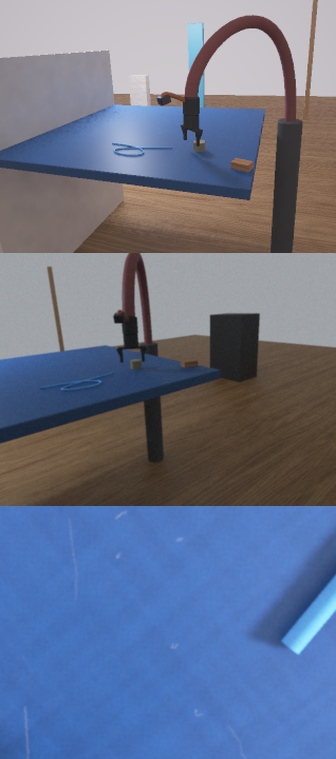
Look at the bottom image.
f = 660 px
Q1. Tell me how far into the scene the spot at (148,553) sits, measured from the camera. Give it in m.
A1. ~0.161 metres

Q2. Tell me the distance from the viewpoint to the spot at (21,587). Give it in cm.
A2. ~16.0 centimetres

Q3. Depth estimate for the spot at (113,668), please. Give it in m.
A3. ~0.167 metres

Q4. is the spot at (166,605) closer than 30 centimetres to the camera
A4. yes

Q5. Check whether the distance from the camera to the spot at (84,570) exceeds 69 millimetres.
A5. yes

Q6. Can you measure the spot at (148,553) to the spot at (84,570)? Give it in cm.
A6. ~1.6 centimetres

